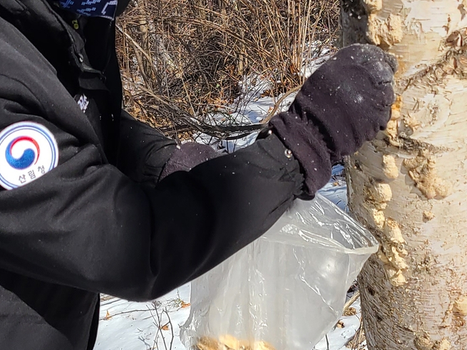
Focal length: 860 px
For my lab report, what is the width of the black glove at [337, 111]?
A: 7 inches
B: 1 inch
C: 4 inches
D: 2 inches
C

the depth at the black glove at [337, 111]?
A: 81 inches
B: 54 inches
C: 36 inches
D: 121 inches
C

Tell me the actual length of the yellow fungal lump on trunk at [392, 250].
A: 6 inches
B: 20 inches
C: 11 inches
D: 4 inches
D

